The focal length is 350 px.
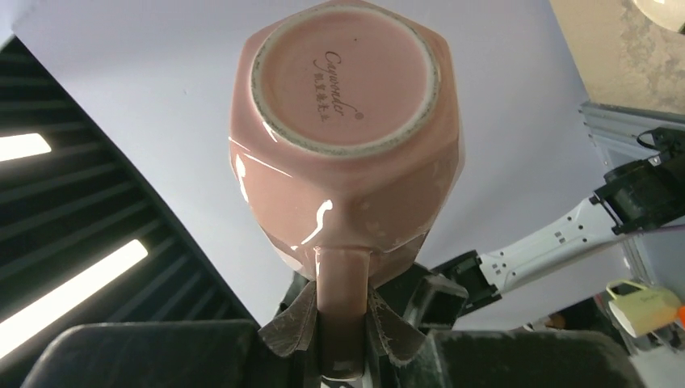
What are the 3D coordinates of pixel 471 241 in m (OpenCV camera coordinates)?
(0.292, 0.102, 0.833)

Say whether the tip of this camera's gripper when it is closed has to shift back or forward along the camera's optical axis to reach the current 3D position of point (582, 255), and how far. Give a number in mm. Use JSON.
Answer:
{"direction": "forward", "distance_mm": 363}

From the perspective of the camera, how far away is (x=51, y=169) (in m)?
1.71

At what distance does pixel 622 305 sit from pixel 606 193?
0.47m

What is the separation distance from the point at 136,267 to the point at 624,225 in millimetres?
2205

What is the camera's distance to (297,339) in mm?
79

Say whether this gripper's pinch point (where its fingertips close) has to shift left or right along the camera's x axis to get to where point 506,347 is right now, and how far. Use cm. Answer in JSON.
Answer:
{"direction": "right", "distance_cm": 1.7}

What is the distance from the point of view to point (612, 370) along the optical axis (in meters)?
0.03

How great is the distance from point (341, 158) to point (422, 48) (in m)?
0.04

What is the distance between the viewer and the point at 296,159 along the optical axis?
8.9cm

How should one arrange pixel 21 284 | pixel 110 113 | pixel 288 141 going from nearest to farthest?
pixel 288 141 → pixel 110 113 → pixel 21 284

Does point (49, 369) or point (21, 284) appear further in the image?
point (21, 284)

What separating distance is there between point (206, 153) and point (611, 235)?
2.557 ft

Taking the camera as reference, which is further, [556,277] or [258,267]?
[556,277]

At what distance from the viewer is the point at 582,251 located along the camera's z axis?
49.5 cm

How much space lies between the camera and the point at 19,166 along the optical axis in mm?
1571

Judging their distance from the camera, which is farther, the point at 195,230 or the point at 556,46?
the point at 195,230

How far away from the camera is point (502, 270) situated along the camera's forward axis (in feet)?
1.81

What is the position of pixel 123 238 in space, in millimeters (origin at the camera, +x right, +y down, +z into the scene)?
(-1264, 222, 1953)

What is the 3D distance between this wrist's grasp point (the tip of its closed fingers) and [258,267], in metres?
0.81

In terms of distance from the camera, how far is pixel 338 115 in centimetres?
9.3

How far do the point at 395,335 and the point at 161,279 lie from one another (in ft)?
7.74

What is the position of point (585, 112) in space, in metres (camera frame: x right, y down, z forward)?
(0.480, -0.174, 0.703)

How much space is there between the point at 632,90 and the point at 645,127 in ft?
0.21

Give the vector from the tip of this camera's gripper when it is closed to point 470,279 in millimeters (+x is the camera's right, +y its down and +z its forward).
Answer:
(202, 96, 426)

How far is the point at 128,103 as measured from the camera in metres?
0.78

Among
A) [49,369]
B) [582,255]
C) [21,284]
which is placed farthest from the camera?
[21,284]
